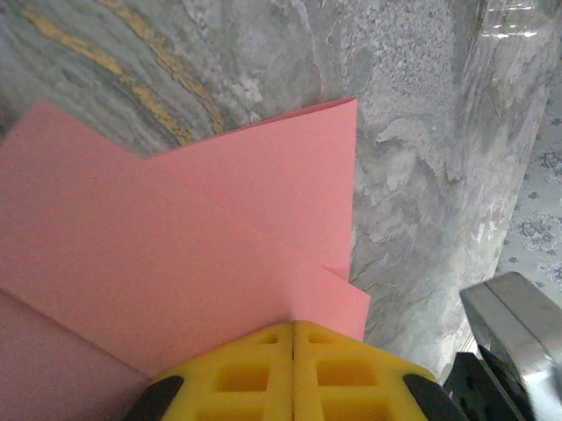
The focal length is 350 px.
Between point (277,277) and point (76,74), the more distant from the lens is point (277,277).
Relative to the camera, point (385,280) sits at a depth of 15.0 cm.
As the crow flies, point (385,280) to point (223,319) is 9.6 cm.
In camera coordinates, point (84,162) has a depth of 4.5 cm.
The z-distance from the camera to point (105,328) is 5.3 cm.
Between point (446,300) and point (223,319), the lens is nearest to point (223,319).
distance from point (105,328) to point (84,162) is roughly 2.6 cm
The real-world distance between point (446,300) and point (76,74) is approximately 29.6 cm.
